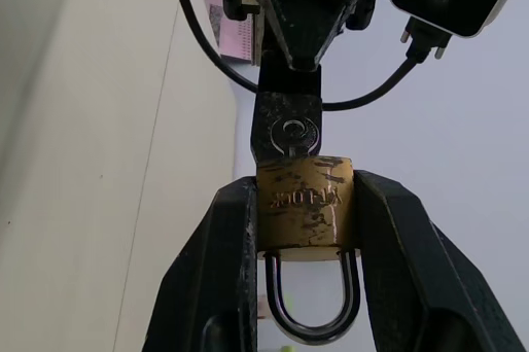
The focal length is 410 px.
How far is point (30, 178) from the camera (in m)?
0.24
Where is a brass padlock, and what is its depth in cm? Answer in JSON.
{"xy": [305, 204], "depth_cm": 9.1}
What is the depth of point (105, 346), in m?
0.31
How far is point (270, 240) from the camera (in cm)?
9.1
